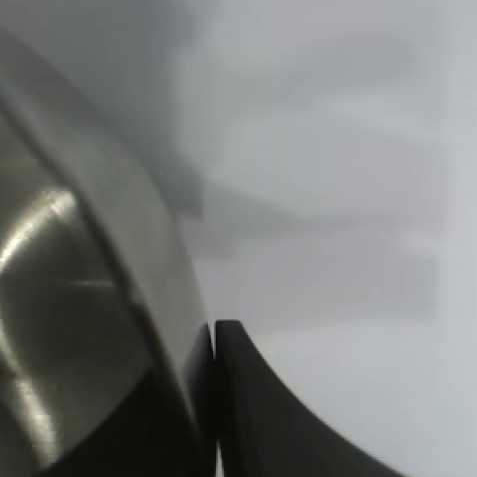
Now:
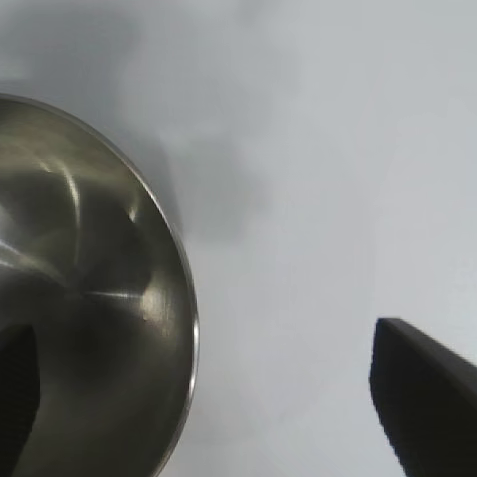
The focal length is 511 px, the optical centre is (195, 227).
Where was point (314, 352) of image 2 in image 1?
[251, 182]
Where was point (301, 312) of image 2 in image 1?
[218, 119]
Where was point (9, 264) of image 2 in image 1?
out of view
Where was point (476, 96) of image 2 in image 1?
out of view
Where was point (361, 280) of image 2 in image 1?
[311, 34]
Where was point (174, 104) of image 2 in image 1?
out of view
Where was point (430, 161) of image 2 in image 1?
out of view
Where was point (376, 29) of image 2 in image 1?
out of view
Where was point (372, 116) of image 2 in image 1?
out of view
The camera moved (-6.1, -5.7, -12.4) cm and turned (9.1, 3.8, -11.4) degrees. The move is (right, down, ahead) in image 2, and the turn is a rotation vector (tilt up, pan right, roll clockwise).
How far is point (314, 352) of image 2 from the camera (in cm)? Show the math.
Match in image 1: (251, 182)
Lens distortion: small
Corrected for the turn = (251, 182) rotated by (-9.1, -3.8, 11.4) degrees = (217, 271)
Shift in x = 217 - 314 = -97 px
Pixels from centre = 217 - 195 = 22 px
Depth = (focal length * move right - pixels from centre * move ahead) / shift = (511 * (-6.1) - 22 * (-12.4)) / (-97) = (-3117.1 - (-272.8)) / (-97) = -2844.3 / (-97) = 29.3 cm
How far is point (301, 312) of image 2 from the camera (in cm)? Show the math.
Match in image 1: (218, 119)
Lens distortion: small
Corrected for the turn = (218, 119) rotated by (-9.1, -3.8, 11.4) degrees = (197, 204)
Shift in y = 204 - 312 = -108 px
Pixels from centre = 204 - 227 = -23 px
Depth = (focal length * move down - pixels from centre * move ahead) / shift = (511 * (-5.7) - (-23) * (-12.4)) / (-108) = (-2912.7 - 285.2) / (-108) = -3197.9 / (-108) = 29.6 cm
